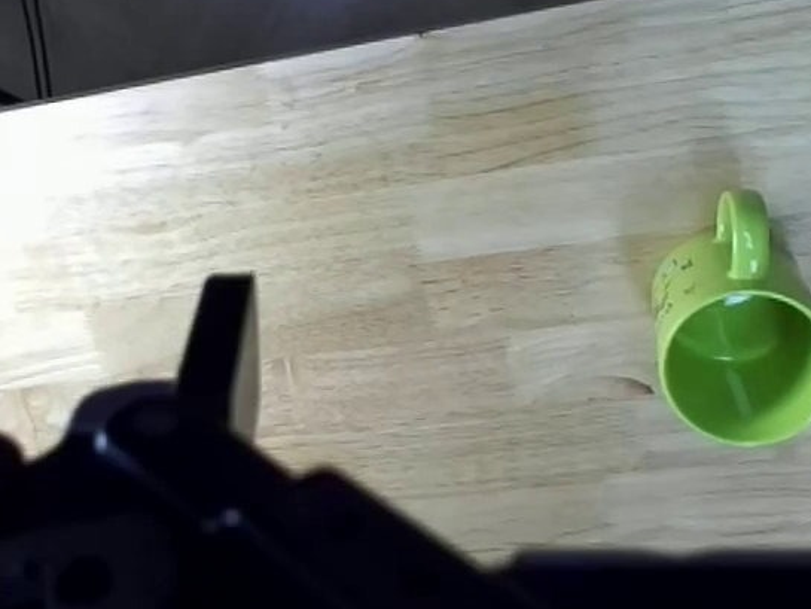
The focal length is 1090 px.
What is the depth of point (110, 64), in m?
1.47
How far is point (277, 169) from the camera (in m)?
0.67
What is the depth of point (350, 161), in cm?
65.7
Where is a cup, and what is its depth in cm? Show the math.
Pixel: (740, 367)
Opposite edges: (683, 241), (785, 439)
Apparent span = sqrt((785 - 683)**2 + (439 - 241)**2) = 223 px
Real span ~ 11.8 cm
Depth = focal length * real span / apparent span = 1090 * 11.8 / 223 = 57.7 cm
